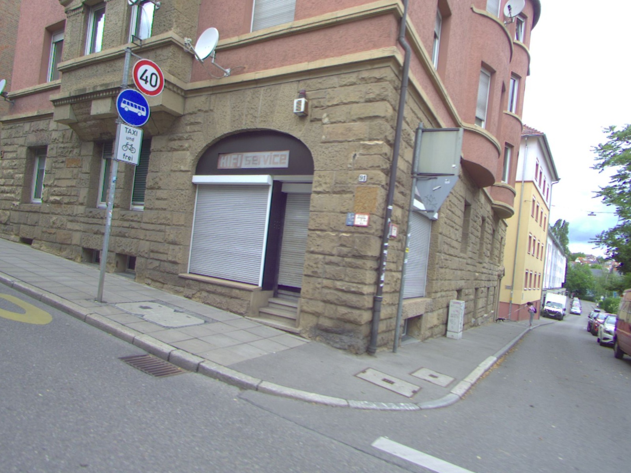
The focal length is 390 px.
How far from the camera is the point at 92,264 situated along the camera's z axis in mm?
10106

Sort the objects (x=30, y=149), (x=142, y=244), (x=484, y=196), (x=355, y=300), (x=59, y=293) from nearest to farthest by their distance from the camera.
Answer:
(x=355, y=300) < (x=59, y=293) < (x=142, y=244) < (x=30, y=149) < (x=484, y=196)

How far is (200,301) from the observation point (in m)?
8.00

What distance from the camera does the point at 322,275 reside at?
21.7 ft

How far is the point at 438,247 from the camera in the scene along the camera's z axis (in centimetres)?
997

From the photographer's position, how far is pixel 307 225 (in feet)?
25.3

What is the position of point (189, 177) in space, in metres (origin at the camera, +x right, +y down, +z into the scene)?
(-2.75, -1.24, 8.47)

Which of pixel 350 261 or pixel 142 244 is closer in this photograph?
pixel 350 261

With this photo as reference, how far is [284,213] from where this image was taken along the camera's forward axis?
788cm

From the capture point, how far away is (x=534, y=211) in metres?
32.6

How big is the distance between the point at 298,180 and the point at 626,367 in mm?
10390

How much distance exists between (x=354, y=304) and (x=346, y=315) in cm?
25

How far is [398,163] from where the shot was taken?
6.46 metres

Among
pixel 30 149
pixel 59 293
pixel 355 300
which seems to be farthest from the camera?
pixel 30 149

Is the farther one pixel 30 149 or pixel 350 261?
pixel 30 149

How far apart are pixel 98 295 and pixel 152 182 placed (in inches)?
119

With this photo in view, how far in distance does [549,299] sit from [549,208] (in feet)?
49.5

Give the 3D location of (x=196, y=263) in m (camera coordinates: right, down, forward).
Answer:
(-2.60, 0.57, 8.48)

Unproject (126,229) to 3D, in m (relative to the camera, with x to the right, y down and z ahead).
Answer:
(-4.61, -0.15, 9.43)

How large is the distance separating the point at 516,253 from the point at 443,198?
2725cm

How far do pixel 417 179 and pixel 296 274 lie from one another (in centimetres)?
290

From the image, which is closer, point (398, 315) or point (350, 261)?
point (350, 261)

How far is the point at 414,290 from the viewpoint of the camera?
29.7 feet
